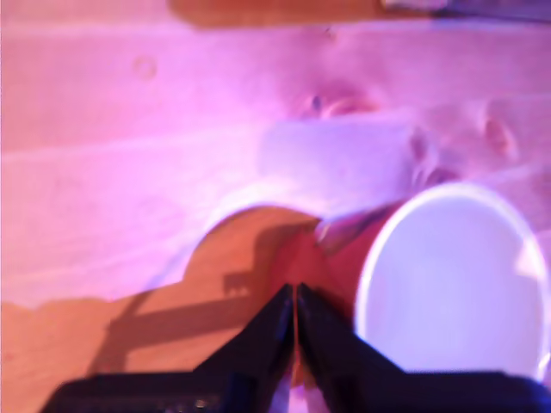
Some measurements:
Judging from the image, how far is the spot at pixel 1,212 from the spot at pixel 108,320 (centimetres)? 5.8 cm
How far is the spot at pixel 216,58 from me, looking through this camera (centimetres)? 18.8 cm
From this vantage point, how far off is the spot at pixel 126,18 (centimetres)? 17.2 cm
